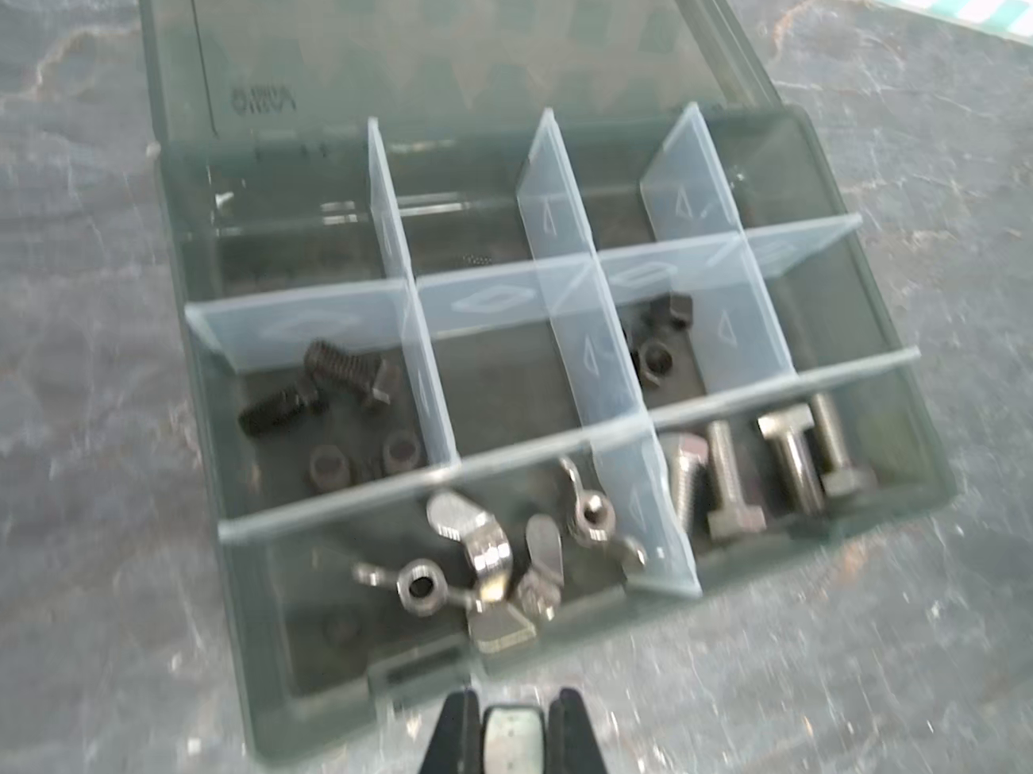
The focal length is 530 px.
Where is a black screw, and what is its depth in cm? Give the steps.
Pixel: (360, 373)
Opposite edges: (308, 347), (394, 391)
Apparent size = sqrt((394 - 308)**2 + (391 - 347)**2) = 97 px
True size ~ 3.6 cm
Depth = focal length * true size / apparent size = 530 * 3.6 / 97 = 19.7 cm
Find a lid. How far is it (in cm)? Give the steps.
Pixel: (281, 46)
Opposite edges: (147, 51), (750, 51)
Apparent size = 750 - 147 = 603 px
True size ~ 31.4 cm
Depth = focal length * true size / apparent size = 530 * 31.4 / 603 = 27.6 cm
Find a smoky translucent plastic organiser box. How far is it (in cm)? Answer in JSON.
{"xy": [614, 214], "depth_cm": 28.4}
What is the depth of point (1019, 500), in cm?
31.5
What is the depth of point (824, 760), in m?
0.246
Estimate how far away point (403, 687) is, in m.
0.171
